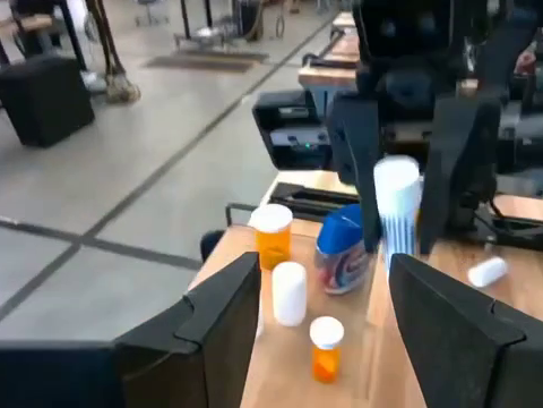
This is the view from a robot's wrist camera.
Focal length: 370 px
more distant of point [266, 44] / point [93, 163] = point [266, 44]
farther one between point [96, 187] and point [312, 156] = point [96, 187]
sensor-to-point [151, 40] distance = 5.62 m
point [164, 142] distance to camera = 3.16 m
